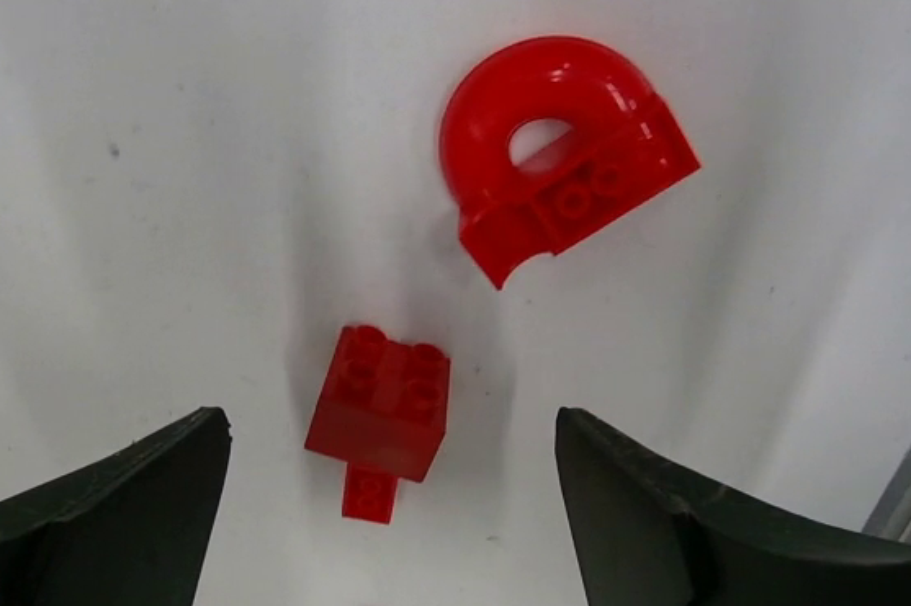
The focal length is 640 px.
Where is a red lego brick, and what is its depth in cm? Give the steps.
Position in the image: (380, 417)
Edge pixels: (324, 384), (445, 421)
Span in pixels = √((445 − 324)² + (421 − 384)²) = 127 px
Actual span ≈ 3.0 cm
Distance = focal length × actual span ÷ span in pixels = 640 × 3.0 ÷ 127 = 15.1 cm
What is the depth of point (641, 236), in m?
0.152
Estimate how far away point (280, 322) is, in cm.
17.6
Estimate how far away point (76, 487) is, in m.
0.097
